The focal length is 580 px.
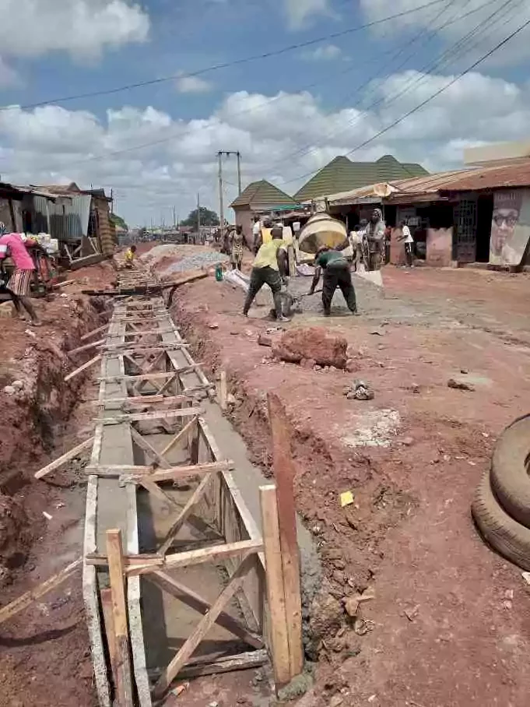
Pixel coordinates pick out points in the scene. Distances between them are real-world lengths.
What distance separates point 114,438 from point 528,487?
182 inches

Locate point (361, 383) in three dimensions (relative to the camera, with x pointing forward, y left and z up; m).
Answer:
(6.25, -1.03, -0.32)

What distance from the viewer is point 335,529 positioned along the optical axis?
4523 millimetres

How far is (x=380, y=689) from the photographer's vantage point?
10.5ft

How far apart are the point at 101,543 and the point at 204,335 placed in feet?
20.6

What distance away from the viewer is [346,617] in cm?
385

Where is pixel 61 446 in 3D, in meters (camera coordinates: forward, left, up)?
(8.02, 2.78, -1.27)

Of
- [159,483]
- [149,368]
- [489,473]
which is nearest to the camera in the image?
[489,473]

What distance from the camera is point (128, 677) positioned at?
12.2ft

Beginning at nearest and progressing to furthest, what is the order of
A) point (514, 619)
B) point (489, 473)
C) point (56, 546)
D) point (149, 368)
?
point (514, 619)
point (489, 473)
point (56, 546)
point (149, 368)

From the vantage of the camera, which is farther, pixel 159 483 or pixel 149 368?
pixel 149 368

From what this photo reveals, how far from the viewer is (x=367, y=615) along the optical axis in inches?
146

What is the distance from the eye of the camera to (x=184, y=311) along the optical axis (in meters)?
14.1

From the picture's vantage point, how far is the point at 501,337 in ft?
29.8

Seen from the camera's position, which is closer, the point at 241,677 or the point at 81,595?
the point at 241,677

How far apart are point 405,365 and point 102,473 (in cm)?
382

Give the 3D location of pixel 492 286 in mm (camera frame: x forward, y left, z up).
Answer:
(15219, -5913, 1731)

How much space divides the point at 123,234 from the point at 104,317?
195 ft

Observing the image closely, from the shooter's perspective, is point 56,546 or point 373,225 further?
point 373,225

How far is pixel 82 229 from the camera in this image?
925 inches

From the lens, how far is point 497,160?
24.6 metres

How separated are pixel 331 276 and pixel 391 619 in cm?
749

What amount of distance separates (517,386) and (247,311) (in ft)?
20.6
